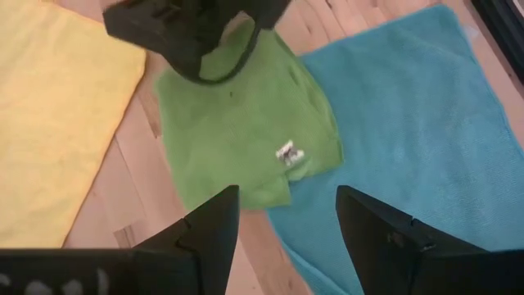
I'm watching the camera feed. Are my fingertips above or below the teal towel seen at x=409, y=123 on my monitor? below
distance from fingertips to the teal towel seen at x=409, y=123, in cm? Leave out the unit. 24.5
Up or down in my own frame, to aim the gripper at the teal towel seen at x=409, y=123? down
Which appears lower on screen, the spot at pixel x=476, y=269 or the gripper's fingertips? the spot at pixel x=476, y=269
